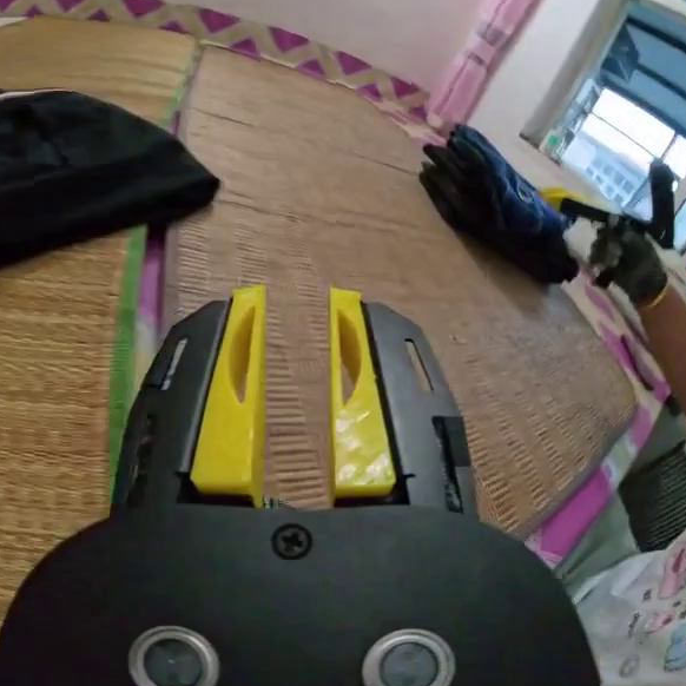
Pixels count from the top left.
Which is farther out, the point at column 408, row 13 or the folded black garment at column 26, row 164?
point at column 408, row 13
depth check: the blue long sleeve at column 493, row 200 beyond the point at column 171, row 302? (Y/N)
Y.
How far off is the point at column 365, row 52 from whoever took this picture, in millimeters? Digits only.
1508
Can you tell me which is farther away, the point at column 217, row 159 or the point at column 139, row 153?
point at column 217, row 159
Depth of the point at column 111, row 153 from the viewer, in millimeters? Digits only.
255
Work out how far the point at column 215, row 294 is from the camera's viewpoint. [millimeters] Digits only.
315
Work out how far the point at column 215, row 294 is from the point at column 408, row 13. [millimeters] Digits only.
2190
